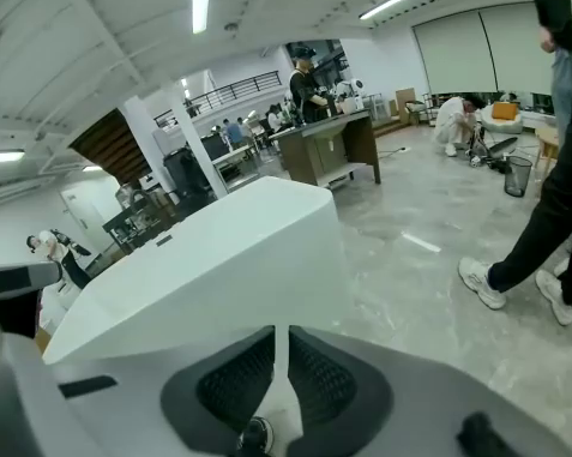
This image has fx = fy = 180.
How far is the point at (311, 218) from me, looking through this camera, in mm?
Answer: 510 millimeters
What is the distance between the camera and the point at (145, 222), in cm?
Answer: 291.1 centimeters
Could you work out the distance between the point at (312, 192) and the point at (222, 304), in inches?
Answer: 18.3 inches
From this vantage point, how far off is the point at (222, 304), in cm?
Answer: 48.2 centimeters
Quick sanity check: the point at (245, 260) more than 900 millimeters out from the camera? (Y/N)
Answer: N
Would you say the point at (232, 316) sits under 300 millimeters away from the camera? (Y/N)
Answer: N
